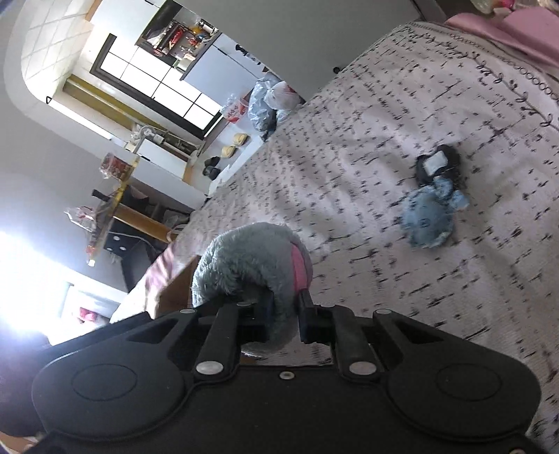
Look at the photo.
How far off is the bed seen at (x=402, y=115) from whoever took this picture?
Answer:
28.7 cm.
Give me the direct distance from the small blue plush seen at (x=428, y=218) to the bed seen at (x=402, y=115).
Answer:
16.3 cm.
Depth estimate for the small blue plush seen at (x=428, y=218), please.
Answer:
20.2 cm.
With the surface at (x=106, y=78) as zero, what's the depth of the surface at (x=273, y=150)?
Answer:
-166.3 cm.
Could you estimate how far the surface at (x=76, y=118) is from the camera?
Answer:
211.2 cm.
